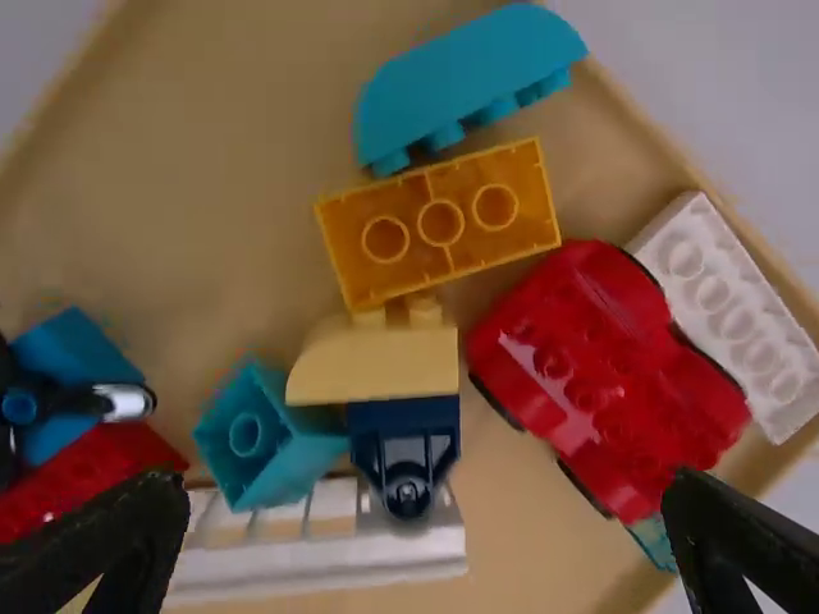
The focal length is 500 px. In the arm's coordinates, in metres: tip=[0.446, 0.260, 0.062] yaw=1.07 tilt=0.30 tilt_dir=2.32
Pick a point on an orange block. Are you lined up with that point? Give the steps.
Orange block: at (438, 218)
Spot straight below the gripper: (406, 402)
Gap right in the image ≈ 0.011 m
Gap up in the image ≈ 0.051 m
Image right, in the arm's axes = (cos(yaw), sin(yaw)) = (cos(1.07), sin(1.07)) = (0.480, 0.877)
Image up, in the arm's axes = (-sin(yaw), cos(yaw)) = (-0.877, 0.480)
Move = gap right × image right + gap up × image up = 0.011 × (0.480, 0.877) + 0.051 × (-0.877, 0.480) = (-0.039, 0.034) m
New position = tip + move = (0.446, 0.260) + (-0.039, 0.034) = (0.407, 0.294) m
Length of the move = √((-0.039)² + 0.034²) = 0.052 m
Lined up (within 0.02 m)? 0.052 ≥ 0.02, so no
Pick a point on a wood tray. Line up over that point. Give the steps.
Wood tray: at (232, 192)
Spot straight below the gripper: (406, 402)
Gap right in the image ≈ -0.052 m
Gap up in the image ≈ 0.060 m
Image right, in the arm's axes = (cos(yaw), sin(yaw)) = (cos(1.07), sin(1.07)) = (0.480, 0.877)
Image up, in the arm's axes = (-sin(yaw), cos(yaw)) = (-0.877, 0.480)
Move = gap right × image right + gap up × image up = -0.052 × (0.480, 0.877) + 0.060 × (-0.877, 0.480) = (-0.078, -0.017) m
New position = tip + move = (0.446, 0.260) + (-0.078, -0.017) = (0.368, 0.243) m
Length of the move = √((-0.078)² + (-0.017)²) = 0.080 m
Lined up before moving (within 0.02 m)? 0.080 ≥ 0.02, so no
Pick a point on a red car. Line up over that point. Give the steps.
Red car: at (602, 371)
Spot straight below the gripper: (406, 402)
Gap right in the image ≈ 0.062 m
Gap up in the image ≈ 0.003 m
Image right, in the arm's axes = (cos(yaw), sin(yaw)) = (cos(1.07), sin(1.07)) = (0.480, 0.877)
Image up, in the arm's axes = (-sin(yaw), cos(yaw)) = (-0.877, 0.480)
Move = gap right × image right + gap up × image up = 0.062 × (0.480, 0.877) + 0.003 × (-0.877, 0.480) = (0.027, 0.056) m
New position = tip + move = (0.446, 0.260) + (0.027, 0.056) = (0.473, 0.316) m
Length of the move = √(0.027² + 0.056²) = 0.062 m
Lined up before moving (within 0.02 m)? 0.062 ≥ 0.02, so no
